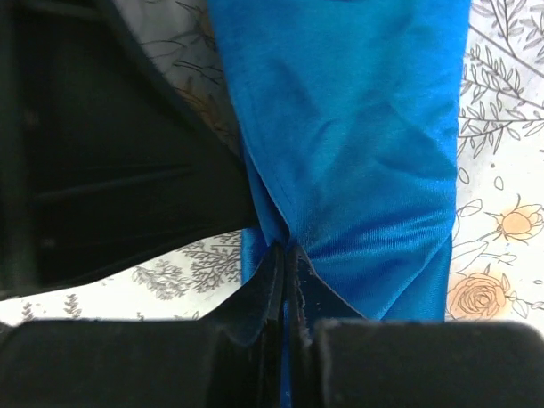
- distance from camera to pixel (x=507, y=61)?
- 13.6 centimetres
- Can you see whether pixel (x=166, y=265) or pixel (x=108, y=232) is farther from the camera?
- pixel (x=166, y=265)
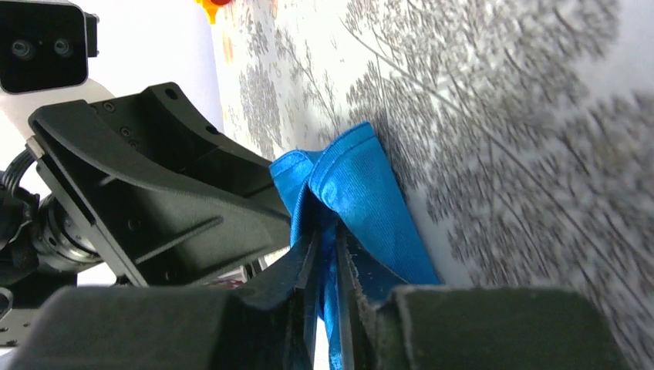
- distance from camera to pixel (x=292, y=81)?
- 19.3 centimetres
- Can you see whether pixel (x=473, y=200) or pixel (x=365, y=193) is farther from the camera?
- pixel (x=365, y=193)
